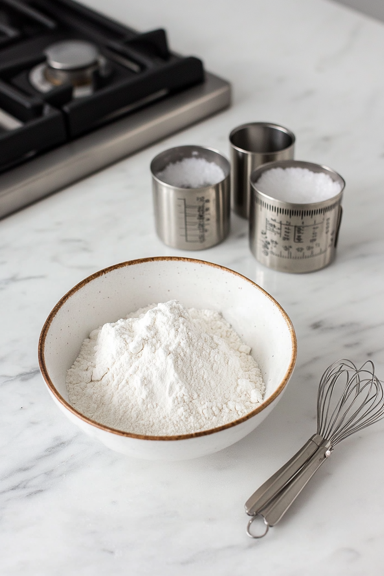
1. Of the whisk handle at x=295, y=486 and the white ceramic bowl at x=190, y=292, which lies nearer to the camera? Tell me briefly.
The whisk handle, I think.
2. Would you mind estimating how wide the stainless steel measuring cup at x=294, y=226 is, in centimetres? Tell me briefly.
The stainless steel measuring cup at x=294, y=226: about 7.9 cm.
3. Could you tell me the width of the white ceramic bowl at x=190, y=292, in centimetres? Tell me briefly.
roughly 19.9 cm
